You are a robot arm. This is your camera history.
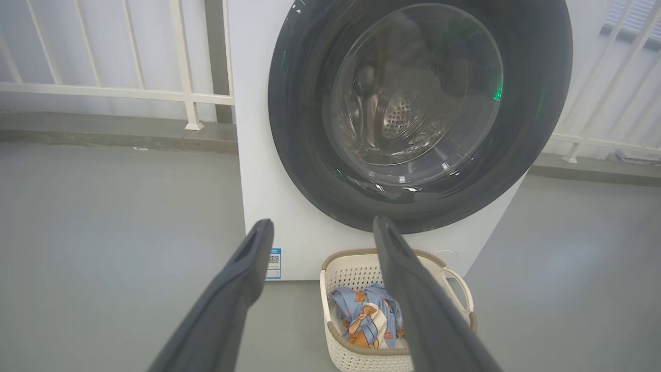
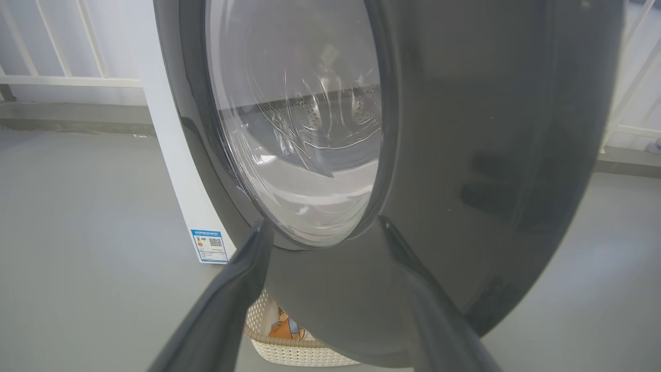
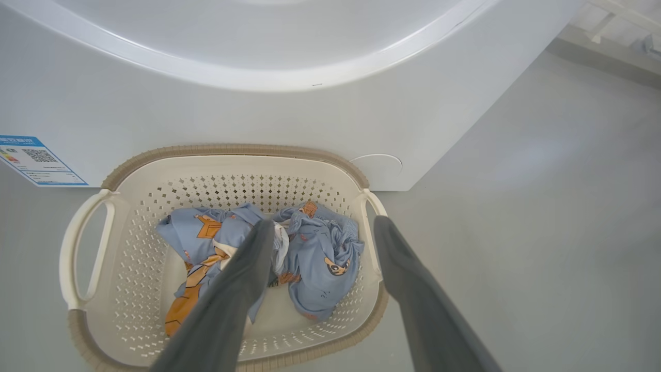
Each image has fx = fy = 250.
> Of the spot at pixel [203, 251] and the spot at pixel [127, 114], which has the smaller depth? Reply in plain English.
It looks like the spot at pixel [127, 114] is nearer.
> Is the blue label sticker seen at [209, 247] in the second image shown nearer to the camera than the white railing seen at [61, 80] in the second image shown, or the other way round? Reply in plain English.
That would be the blue label sticker.
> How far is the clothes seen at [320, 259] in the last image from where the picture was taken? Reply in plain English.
Depth: 0.289 m.
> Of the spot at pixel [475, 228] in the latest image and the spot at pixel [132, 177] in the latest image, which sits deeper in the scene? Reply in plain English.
The spot at pixel [475, 228] in the latest image.
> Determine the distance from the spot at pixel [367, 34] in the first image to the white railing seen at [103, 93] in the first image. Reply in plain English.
It comes to 1.230 m.
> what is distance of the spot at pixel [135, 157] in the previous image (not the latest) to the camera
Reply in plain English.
It's about 1.047 m away.
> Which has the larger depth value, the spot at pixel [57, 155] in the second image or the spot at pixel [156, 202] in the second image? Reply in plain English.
The spot at pixel [57, 155] in the second image is further.
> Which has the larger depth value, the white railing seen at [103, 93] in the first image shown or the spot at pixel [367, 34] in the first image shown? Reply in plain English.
It's the white railing seen at [103, 93] in the first image shown.
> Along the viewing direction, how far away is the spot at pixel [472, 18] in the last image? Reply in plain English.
About 0.206 m.
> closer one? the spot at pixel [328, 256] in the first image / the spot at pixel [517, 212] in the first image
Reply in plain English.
The spot at pixel [328, 256] in the first image is in front.
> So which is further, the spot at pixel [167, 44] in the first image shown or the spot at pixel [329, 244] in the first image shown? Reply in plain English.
I think the spot at pixel [167, 44] in the first image shown.
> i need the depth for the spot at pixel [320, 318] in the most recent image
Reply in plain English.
0.326 m from the camera.
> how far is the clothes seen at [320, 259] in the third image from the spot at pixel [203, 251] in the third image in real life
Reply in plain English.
Just about 0.141 m.
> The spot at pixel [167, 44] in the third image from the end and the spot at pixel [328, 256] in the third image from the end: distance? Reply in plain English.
I get 1.047 m.
